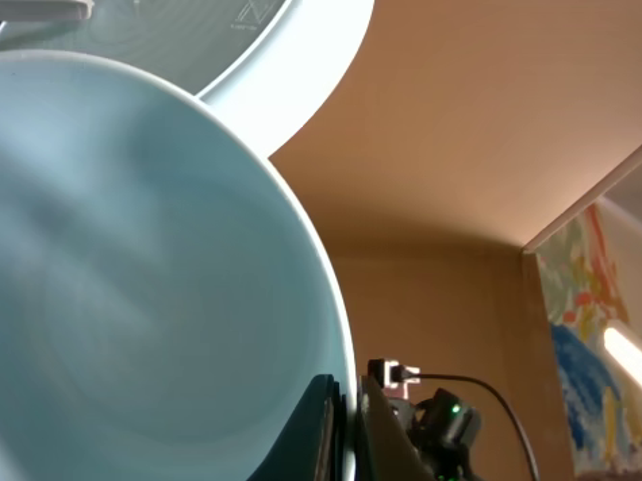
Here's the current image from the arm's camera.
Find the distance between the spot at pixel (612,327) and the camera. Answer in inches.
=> Around 94.2 inches.
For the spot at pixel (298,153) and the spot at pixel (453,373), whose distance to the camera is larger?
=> The spot at pixel (453,373).
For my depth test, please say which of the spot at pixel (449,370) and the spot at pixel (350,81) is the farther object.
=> The spot at pixel (449,370).
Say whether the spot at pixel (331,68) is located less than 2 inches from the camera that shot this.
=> No.
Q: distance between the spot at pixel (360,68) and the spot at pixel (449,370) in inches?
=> Around 32.0 inches.
